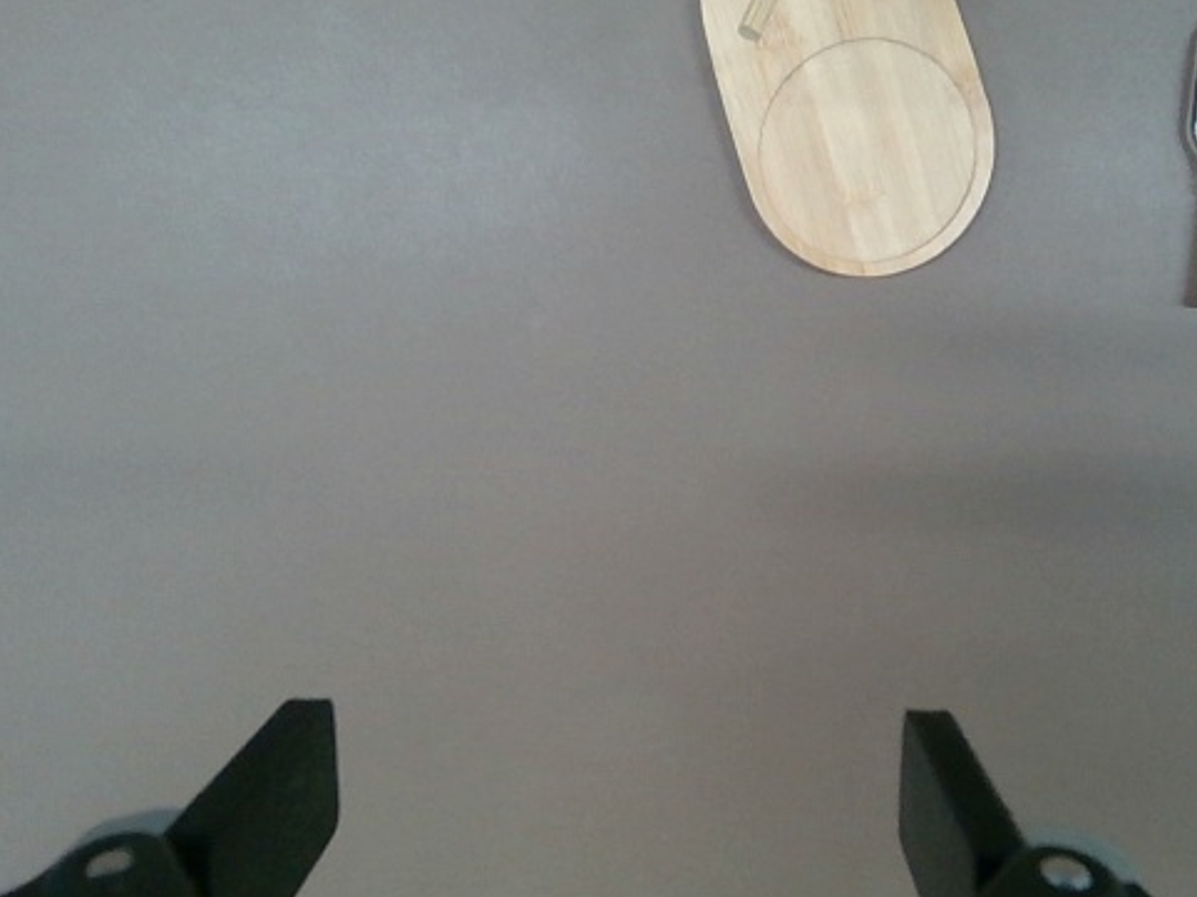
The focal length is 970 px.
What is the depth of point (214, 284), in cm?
55.8
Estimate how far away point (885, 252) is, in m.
0.54
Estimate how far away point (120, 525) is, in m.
0.58
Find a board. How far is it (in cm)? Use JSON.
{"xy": [858, 113], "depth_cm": 52.3}
